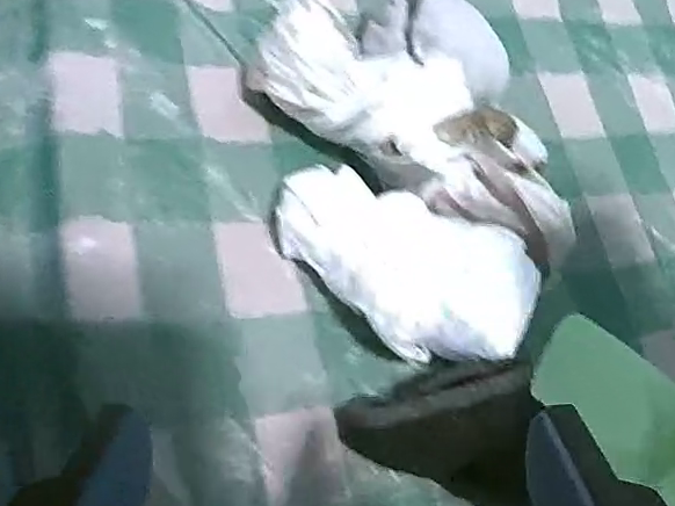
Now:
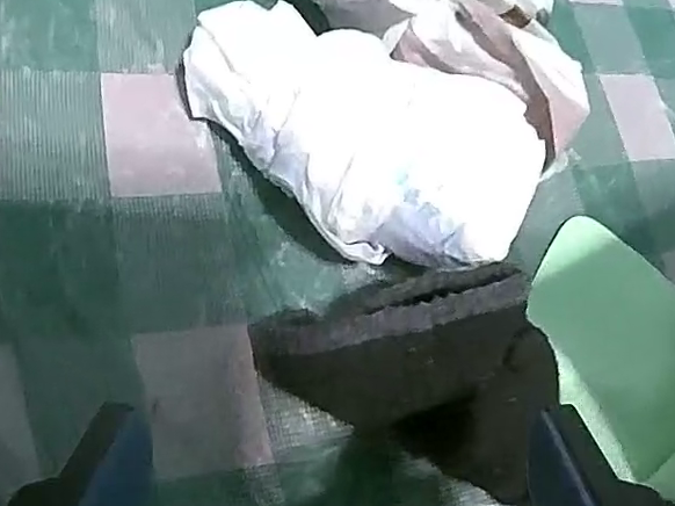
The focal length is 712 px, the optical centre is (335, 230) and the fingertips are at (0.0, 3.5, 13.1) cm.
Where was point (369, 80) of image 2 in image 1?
[415, 228]
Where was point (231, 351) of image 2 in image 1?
[321, 427]
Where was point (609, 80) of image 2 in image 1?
[594, 202]
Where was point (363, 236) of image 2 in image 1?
[414, 342]
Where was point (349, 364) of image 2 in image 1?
[408, 434]
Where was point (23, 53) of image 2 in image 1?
[153, 208]
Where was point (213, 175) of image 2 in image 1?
[301, 299]
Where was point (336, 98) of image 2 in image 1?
[393, 243]
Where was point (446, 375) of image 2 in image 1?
[478, 439]
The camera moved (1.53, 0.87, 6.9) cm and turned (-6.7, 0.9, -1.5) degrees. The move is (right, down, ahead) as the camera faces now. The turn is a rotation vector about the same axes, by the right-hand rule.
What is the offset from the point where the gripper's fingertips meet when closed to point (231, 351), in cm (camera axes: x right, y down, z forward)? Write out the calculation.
Same point in image 1: (321, 427)
Lens distortion: small
Without the rotation = (321, 427) rotated by (6.7, -0.9, 1.5) degrees = (306, 339)
Shift in x = 306 - 231 = 75 px
Pixels from centre = 306 - 335 = -29 px
Depth = (focal length * move right - pixels from centre * move ahead) / shift = (712 * 1.53 - (-29) * 6.9) / 75 = (1089.36 - (-200.1)) / 75 = 1289.46 / 75 = 17.2 cm
Right of the camera = (x - centre x) * depth / focal length = (231 - 335) * 17.2 / 712 = -2.5 cm
Down from the camera = (y - centre y) * depth / focal length = (351 - 230) * 17.2 / 712 = 2.9 cm
From the fingertips = (right, down, depth) - fingertips = (-2.5, 2.9, 17.2) - (0.0, 3.5, 13.1) = (-2.5, -0.6, 4.1) cm
Is that point where the fingertips would close? no
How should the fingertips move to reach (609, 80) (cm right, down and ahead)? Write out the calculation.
Same point in image 1: (594, 202)
Lens distortion: too large to triangulate
Estimated depth ~ 24.9 cm
Right of the camera ~ 10.3 cm
Down from the camera ~ -5.6 cm
From the fingertips = (right, down, depth) - fingertips = (10.3, -5.6, 24.9) - (0.0, 3.5, 13.1) = (10.3, -9.1, 11.8) cm
Is that point where the fingertips would close? no
